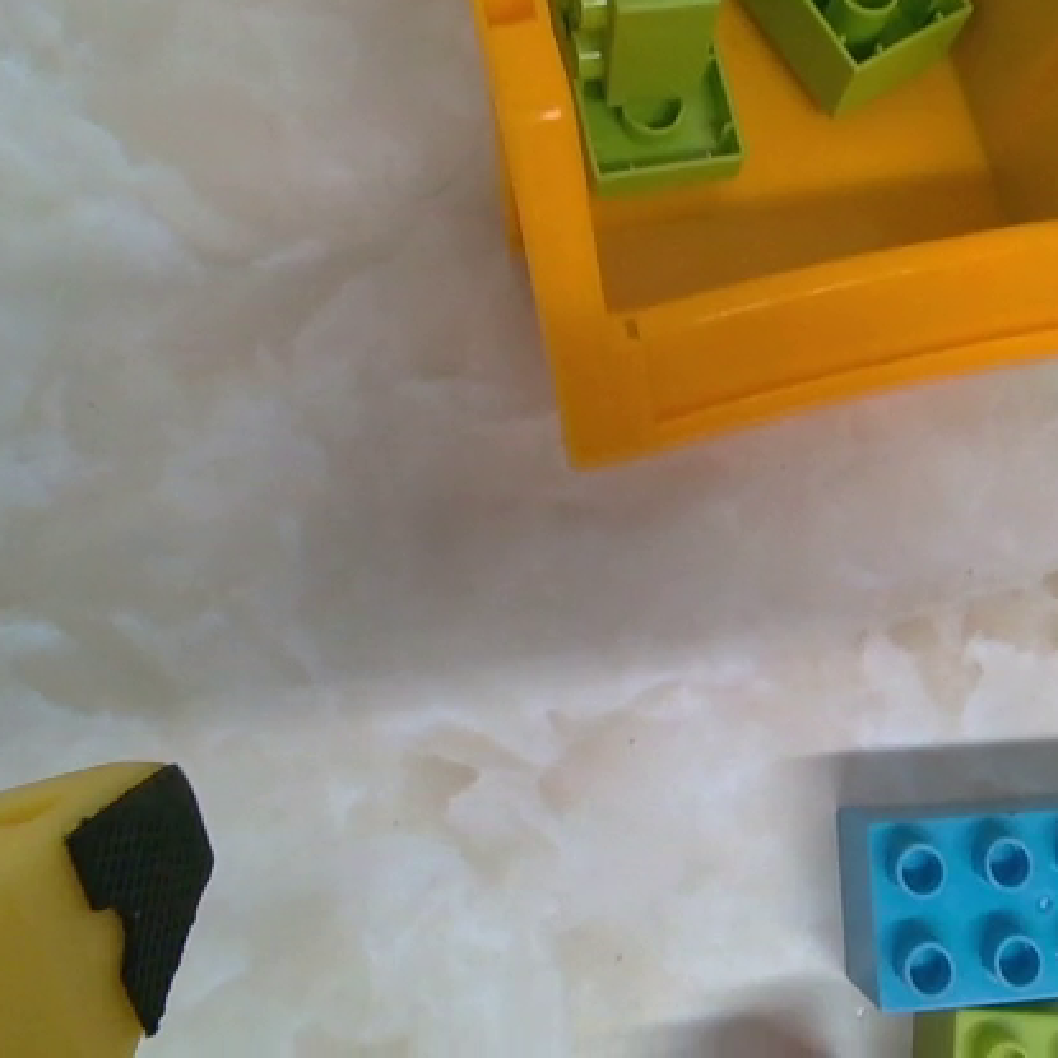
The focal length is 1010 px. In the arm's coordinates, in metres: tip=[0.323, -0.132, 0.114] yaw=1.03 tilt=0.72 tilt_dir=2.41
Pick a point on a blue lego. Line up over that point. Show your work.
Blue lego: at (1028, 891)
Where the gripper would land: (598, 762)
Offset right in the picture ≈ 0.076 m
Offset up in the picture ≈ -0.021 m
Picture right, in the arm's axes = (cos(yaw), sin(yaw)) = (cos(1.03), sin(1.03)) = (0.515, 0.857)
Picture up, in the arm's axes = (-sin(yaw), cos(yaw)) = (-0.857, 0.515)
Move = offset right · picture right + offset up · picture up = 0.076 · (0.515, 0.857) + (-0.021) · (-0.857, 0.515) = (0.057, 0.054) m
Target = tip + move = (0.323, -0.132) + (0.057, 0.054) = (0.380, -0.078) m
Length of the move = √(0.057² + 0.054²) = 0.079 m
Already lined up (within 0.02 m)? 0.079 ≥ 0.02, so no
